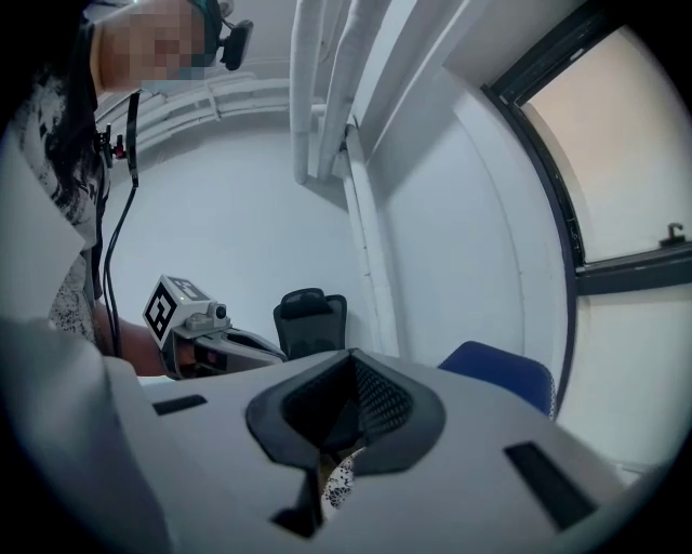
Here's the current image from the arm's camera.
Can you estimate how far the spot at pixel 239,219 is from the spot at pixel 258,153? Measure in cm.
72.6

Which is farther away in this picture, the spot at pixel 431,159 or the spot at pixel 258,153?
spot at pixel 258,153

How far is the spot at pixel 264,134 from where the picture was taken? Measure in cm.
128.4

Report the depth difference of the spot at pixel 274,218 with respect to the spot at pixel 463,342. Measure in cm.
66.2

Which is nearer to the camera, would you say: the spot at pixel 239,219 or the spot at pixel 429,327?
spot at pixel 429,327

